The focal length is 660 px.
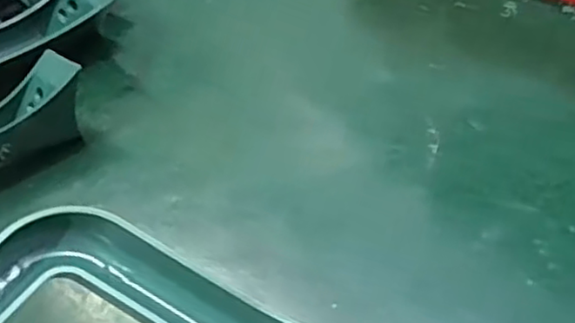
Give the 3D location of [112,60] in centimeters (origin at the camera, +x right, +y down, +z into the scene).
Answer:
(-11.1, -6.5, 41.7)

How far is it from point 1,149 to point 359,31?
0.225 m

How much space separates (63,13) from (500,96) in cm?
26.4

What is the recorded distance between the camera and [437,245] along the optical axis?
0.344 metres

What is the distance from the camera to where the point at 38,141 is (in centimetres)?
35.3

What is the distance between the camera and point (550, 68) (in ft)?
1.305

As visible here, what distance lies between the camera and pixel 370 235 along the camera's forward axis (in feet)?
1.150

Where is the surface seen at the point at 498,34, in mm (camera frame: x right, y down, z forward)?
(133, -81, 412)

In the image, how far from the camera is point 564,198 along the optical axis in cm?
35.5

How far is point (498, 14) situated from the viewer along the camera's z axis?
16.49 inches

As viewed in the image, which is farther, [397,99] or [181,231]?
[397,99]

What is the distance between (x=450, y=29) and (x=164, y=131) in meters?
0.190

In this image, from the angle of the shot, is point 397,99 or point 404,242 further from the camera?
point 397,99

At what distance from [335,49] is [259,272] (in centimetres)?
15.4

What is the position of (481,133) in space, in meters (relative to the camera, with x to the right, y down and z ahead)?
(0.111, -0.017, 0.377)

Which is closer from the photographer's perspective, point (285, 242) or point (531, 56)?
point (285, 242)

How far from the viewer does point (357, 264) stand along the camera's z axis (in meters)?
0.343

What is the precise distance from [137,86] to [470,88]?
204mm

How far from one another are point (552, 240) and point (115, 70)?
10.77 inches

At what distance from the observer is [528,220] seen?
1.151 feet

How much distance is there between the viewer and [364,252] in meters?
0.346
